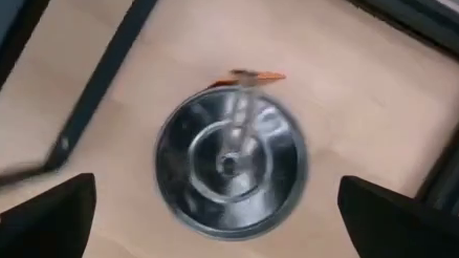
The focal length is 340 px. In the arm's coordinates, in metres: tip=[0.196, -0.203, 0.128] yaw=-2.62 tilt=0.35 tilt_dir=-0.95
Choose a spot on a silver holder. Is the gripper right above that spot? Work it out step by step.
Silver holder: at (231, 164)
Going straight down, the gripper lands at: (214, 170)
Error right in the picture: about 0.008 m
Error up in the picture: about 0.002 m
Picture right, in the arm's axes = (cos(yaw), sin(yaw)) = (cos(-2.62), sin(-2.62)) = (-0.867, -0.498)
Picture up, in the arm's axes = (-sin(yaw), cos(yaw)) = (0.498, -0.867)
Move = error right * picture right + error up * picture up = 0.008 * (-0.867, -0.498) + 0.002 * (0.498, -0.867) = (-0.006, -0.006) m
New position = tip + move = (0.196, -0.203) + (-0.006, -0.006) = (0.190, -0.209) m
Length of the move = sqrt((-0.006)^2 + (-0.006)^2) = 0.008 m
Lined up (within 0.02 m)? 0.008 < 0.02, so yes
